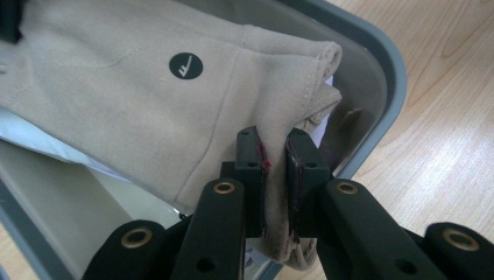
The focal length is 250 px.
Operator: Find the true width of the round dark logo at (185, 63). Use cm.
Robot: 1.8 centimeters
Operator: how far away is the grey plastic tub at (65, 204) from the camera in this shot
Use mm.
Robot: 171 millimeters
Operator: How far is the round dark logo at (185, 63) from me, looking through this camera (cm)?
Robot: 13.2 centimeters
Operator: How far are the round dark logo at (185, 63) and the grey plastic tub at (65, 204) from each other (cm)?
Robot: 13.0 centimeters
